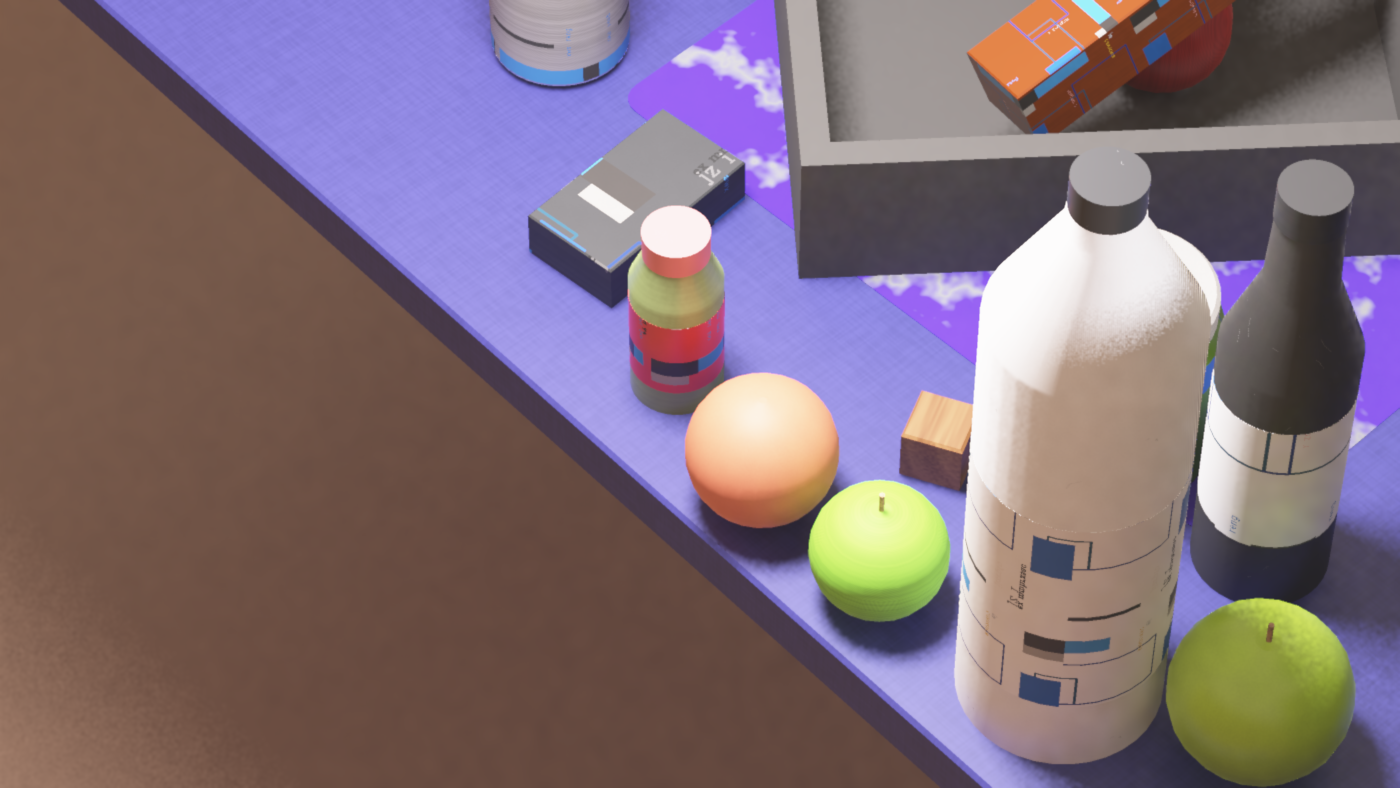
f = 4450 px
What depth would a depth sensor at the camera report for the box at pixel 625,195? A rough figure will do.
Seen from the camera, the box at pixel 625,195 lies at a depth of 202 cm.
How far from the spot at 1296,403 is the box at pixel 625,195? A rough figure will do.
Measured point to point, the box at pixel 625,195 and the spot at 1296,403 are 37 cm apart.
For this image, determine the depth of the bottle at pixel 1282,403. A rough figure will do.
From where the picture was taken, the bottle at pixel 1282,403 is about 180 cm away.
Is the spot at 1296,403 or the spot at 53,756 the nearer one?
Between the spot at 1296,403 and the spot at 53,756, the lens is nearest to the spot at 1296,403.
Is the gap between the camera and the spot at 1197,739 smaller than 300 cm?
Yes
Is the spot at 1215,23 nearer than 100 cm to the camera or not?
No
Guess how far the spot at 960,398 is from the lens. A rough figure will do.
The distance from the camera to the spot at 960,398 is 198 cm.
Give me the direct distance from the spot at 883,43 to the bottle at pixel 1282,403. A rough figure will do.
Measured point to point, the spot at 883,43 and the bottle at pixel 1282,403 are 39 cm apart.
